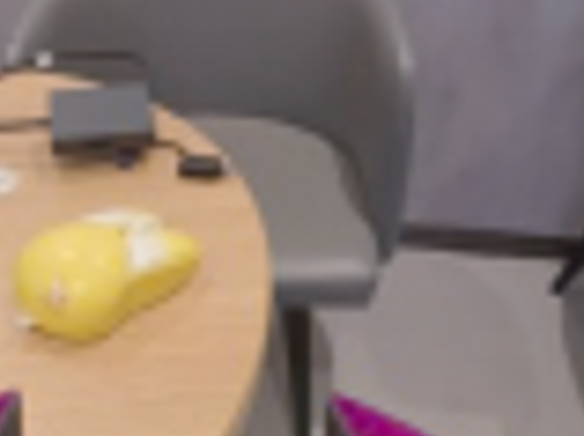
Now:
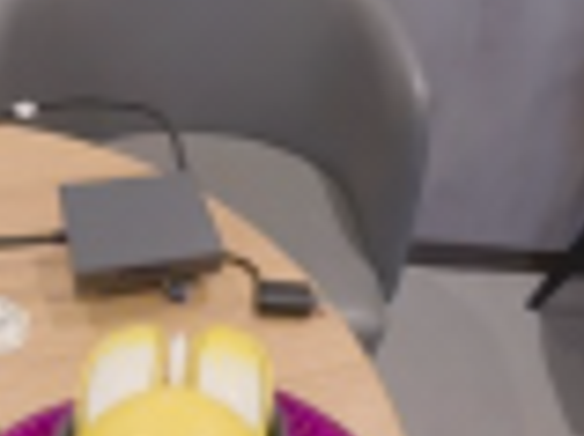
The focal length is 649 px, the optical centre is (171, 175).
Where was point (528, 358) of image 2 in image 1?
[548, 339]
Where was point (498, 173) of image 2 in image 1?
[520, 161]
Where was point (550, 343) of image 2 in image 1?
[571, 326]
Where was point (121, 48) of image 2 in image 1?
[156, 38]
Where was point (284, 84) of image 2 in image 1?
[301, 70]
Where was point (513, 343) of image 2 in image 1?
[533, 324]
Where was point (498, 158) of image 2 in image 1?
[519, 146]
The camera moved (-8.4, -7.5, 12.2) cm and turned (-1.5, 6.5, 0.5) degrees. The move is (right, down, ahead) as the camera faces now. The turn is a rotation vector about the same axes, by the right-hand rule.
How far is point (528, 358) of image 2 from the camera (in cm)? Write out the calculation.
Match in image 1: (548, 339)
Lens distortion: too large to triangulate
Depth by eye: about 127.3 cm
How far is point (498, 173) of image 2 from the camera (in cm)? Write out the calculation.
Match in image 1: (520, 161)
Lens distortion: too large to triangulate
Depth by eye: about 137.9 cm
